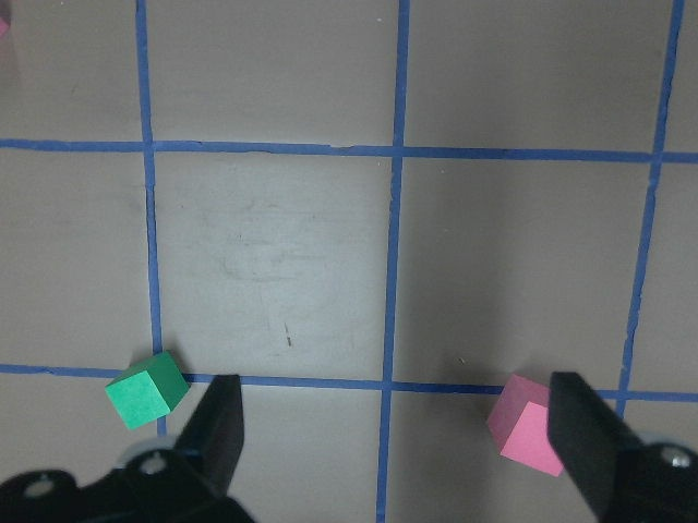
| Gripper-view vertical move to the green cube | down |
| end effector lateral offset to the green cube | left by 0.219 m |
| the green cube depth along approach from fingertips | 0.300 m |
